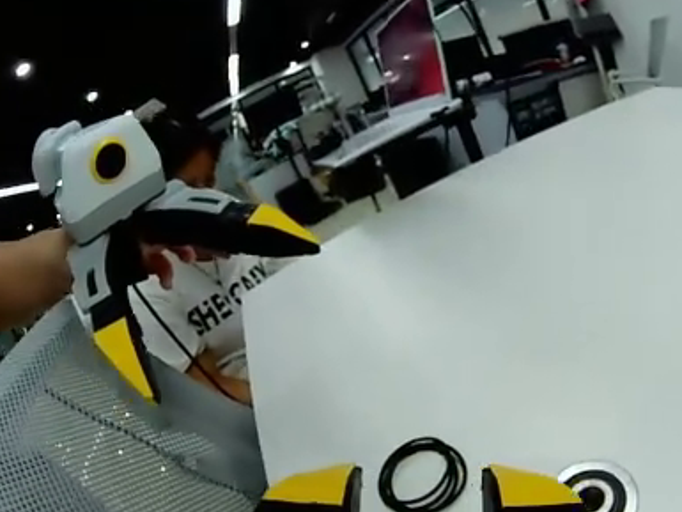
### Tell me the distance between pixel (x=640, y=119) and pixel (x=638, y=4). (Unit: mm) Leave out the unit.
1534

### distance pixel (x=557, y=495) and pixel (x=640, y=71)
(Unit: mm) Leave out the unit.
2223

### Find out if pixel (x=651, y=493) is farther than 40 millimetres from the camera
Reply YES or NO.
YES.

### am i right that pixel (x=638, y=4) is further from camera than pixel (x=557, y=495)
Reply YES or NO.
YES.

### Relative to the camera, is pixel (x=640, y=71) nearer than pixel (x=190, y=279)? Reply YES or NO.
NO.

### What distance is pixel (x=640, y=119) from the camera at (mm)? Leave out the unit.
470

